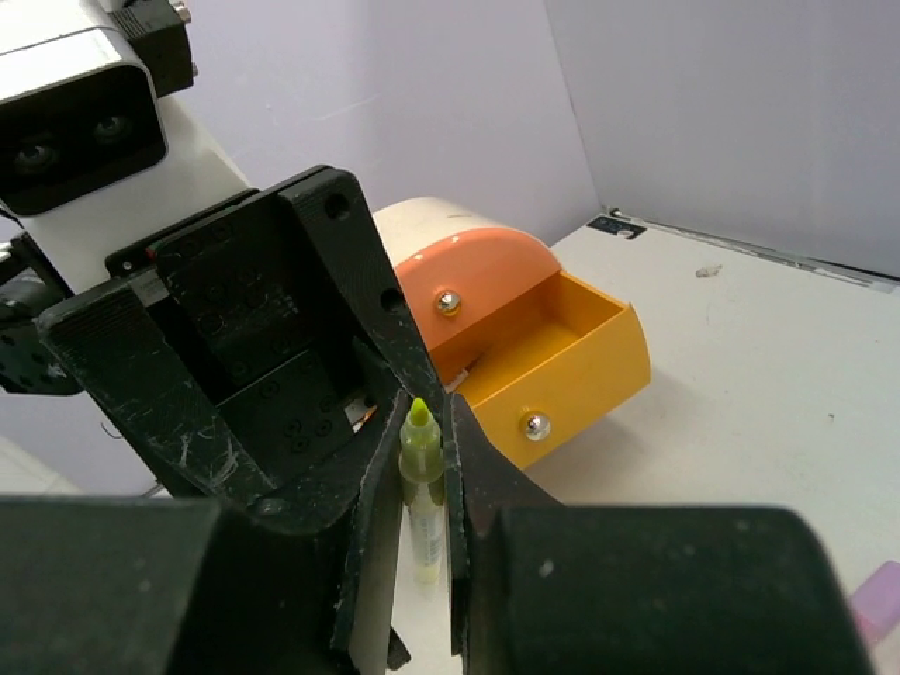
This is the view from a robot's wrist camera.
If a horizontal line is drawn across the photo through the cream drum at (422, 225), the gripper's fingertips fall below it.
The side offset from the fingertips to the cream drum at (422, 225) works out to 0.021 metres to the left.
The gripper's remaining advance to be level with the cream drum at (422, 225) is 0.314 metres.
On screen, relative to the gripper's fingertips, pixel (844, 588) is lower.
